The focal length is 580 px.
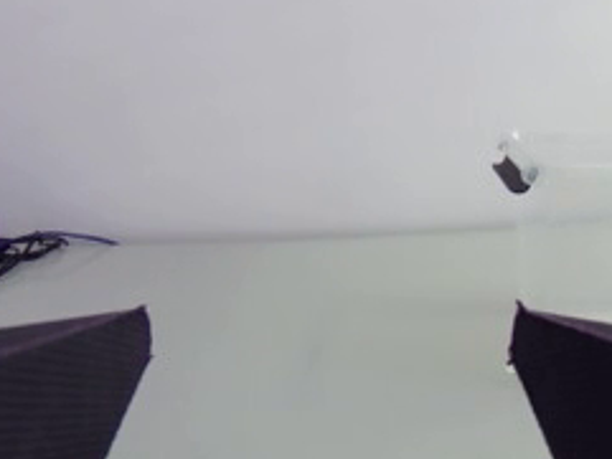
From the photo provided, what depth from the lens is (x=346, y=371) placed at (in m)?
0.468

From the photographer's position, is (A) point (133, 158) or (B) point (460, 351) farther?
(A) point (133, 158)

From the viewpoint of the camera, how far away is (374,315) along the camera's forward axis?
56.8cm

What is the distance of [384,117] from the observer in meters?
0.773

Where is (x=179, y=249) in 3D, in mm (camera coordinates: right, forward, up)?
(-178, 796, -30)

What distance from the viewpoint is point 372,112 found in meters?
0.772

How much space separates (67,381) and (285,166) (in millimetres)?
728

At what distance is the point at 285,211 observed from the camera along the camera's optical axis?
0.818 meters

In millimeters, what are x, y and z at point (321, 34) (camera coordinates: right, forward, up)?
(20, 744, 263)

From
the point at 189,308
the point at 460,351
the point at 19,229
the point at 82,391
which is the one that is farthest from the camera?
the point at 19,229

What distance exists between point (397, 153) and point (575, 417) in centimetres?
71.9

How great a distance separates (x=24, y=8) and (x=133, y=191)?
0.329 m

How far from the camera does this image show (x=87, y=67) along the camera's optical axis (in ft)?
2.525

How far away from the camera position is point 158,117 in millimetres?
787

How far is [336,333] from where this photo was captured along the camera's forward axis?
1.755 ft

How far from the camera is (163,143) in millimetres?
797

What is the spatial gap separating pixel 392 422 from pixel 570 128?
1.858 feet

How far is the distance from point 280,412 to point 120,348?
0.338 metres

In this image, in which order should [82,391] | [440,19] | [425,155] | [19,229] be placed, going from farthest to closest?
1. [19,229]
2. [425,155]
3. [440,19]
4. [82,391]

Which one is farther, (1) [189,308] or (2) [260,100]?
(2) [260,100]

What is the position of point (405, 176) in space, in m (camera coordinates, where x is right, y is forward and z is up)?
(0.139, 0.796, 0.074)

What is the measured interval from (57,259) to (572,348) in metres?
0.797

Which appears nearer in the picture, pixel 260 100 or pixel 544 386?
pixel 544 386
